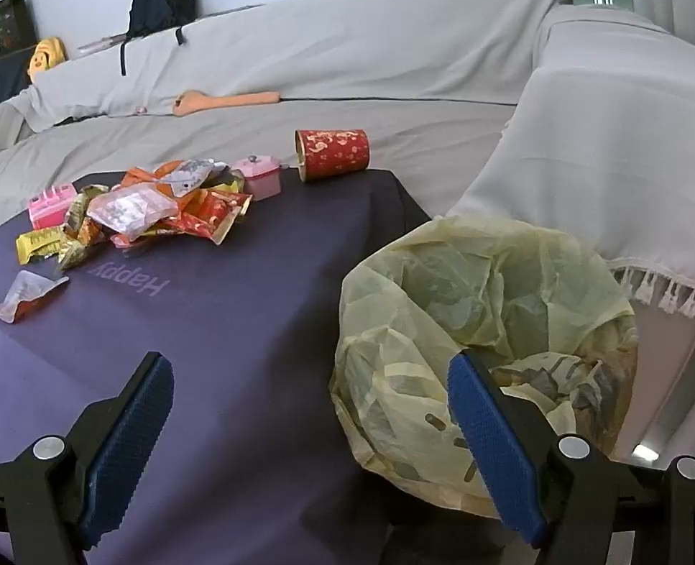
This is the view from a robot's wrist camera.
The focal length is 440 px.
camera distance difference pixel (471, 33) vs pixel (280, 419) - 0.604 m
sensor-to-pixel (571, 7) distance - 0.707 m
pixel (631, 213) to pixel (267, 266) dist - 0.358 m
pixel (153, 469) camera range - 0.213 m
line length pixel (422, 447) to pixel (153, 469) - 0.145 m
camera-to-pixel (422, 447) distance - 0.217 m
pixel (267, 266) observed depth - 0.382 m
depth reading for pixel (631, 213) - 0.376 m
